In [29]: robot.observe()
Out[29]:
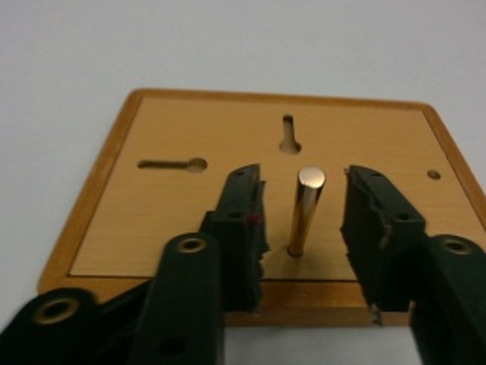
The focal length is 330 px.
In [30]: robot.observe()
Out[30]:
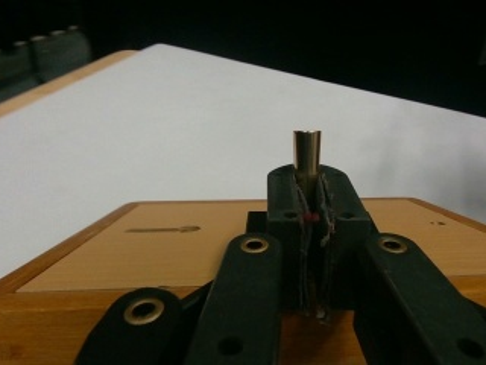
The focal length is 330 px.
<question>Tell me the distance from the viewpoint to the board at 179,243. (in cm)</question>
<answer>11</answer>
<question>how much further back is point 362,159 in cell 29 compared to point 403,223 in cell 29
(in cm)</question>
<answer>9</answer>
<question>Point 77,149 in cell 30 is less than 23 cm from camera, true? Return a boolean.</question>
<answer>False</answer>
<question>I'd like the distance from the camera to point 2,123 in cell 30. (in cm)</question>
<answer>32</answer>
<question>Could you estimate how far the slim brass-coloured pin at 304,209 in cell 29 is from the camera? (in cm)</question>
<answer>8</answer>
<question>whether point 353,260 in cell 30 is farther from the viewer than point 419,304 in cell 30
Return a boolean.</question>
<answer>True</answer>
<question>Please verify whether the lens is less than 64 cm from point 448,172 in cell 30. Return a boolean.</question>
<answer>True</answer>
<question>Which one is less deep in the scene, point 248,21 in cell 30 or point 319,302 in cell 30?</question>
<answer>point 319,302 in cell 30</answer>
